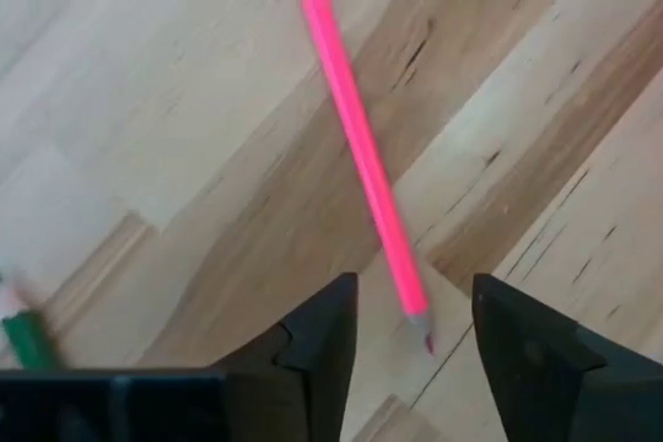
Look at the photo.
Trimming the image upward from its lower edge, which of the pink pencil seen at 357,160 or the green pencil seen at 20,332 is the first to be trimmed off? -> the green pencil
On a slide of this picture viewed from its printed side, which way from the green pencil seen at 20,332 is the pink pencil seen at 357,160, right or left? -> right
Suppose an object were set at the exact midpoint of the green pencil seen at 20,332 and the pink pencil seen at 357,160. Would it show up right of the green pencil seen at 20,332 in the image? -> yes
